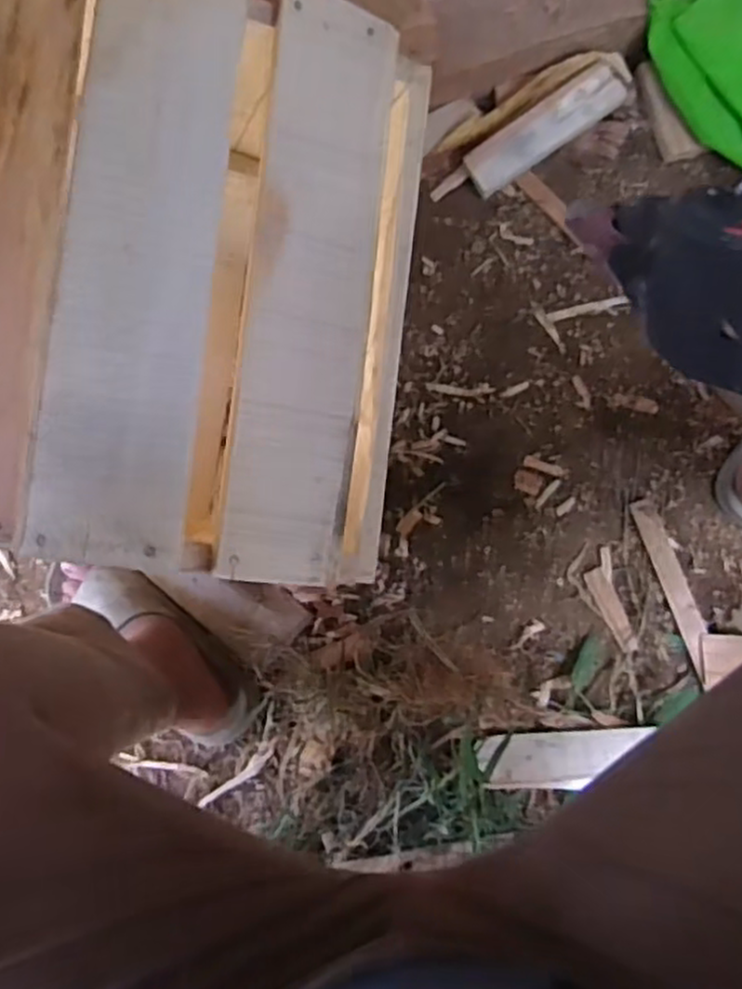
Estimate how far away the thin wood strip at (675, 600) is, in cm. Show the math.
Endpoints: (631, 504), (703, 677)
Actual size ≈ 21.0 cm
Size in the image = sqrt((703 - 631)^2 + (677 - 504)^2) = 187 px
Focal length ≈ 750 px
Distance = focal length * actual size / size in the image = 750 * 21.0 / 187 = 84.2 cm
